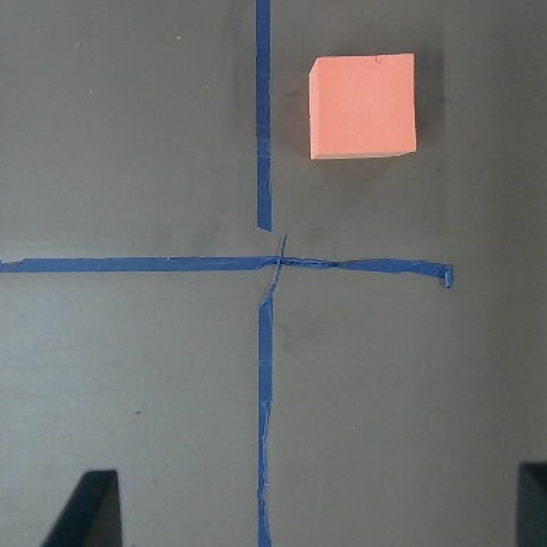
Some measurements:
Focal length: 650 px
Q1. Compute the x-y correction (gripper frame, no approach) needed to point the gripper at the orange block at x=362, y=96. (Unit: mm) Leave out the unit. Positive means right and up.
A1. [45, 125]

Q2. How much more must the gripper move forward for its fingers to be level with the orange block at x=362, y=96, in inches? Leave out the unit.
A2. 10.2

